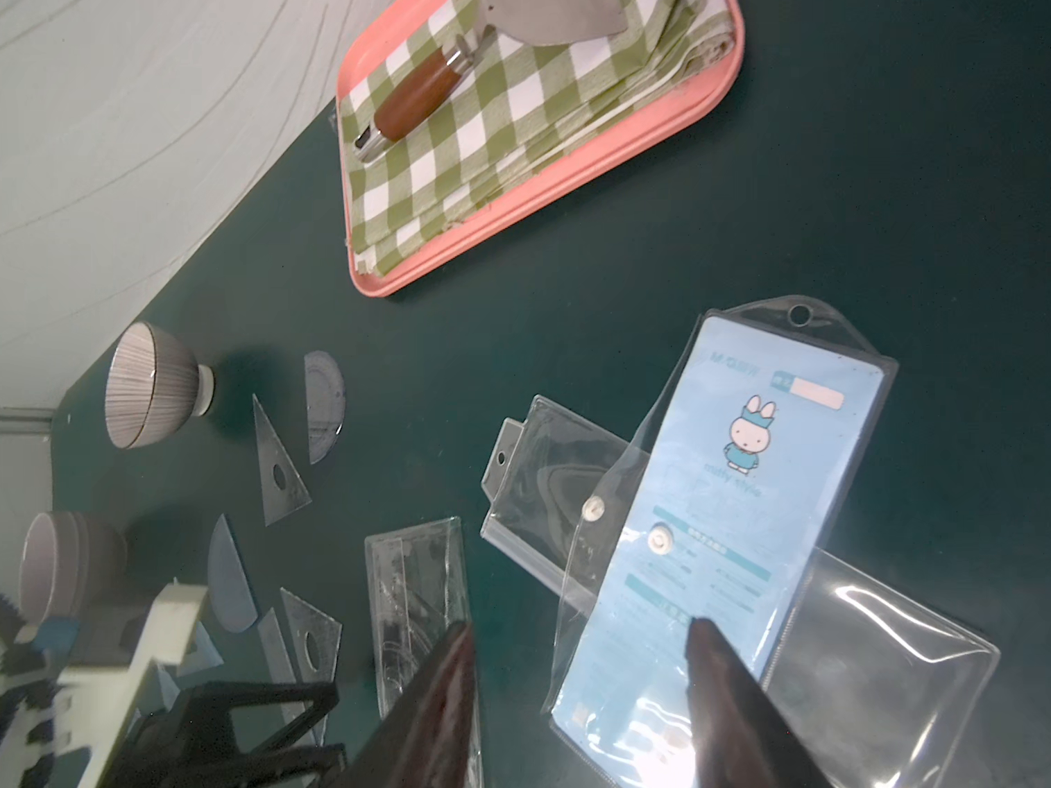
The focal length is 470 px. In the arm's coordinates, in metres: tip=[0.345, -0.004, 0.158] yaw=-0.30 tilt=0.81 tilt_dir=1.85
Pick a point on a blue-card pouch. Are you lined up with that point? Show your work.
Blue-card pouch: pixel (720, 525)
Going straight down, the gripper lands at: (728, 556)
Error right in the picture ~ -0.003 m
Error up in the picture ~ 0.013 m
Picture right, in the arm's axes = (cos(yaw), sin(yaw)) = (cos(-0.30), sin(-0.30)) = (0.955, -0.296)
Picture up, in the arm's axes = (-sin(yaw), cos(yaw)) = (0.296, 0.955)
Move = error right * picture right + error up * picture up = -0.003 * (0.955, -0.296) + 0.013 * (0.296, 0.955) = (0.001, 0.013) m
Goal = tip + move = (0.345, -0.004) + (0.001, 0.013) = (0.346, 0.009) m
Distance to move = sqrt(0.001**2 + 0.013**2) = 0.013 m
Lined up (within 0.02 m)? 0.013 < 0.02, so yes
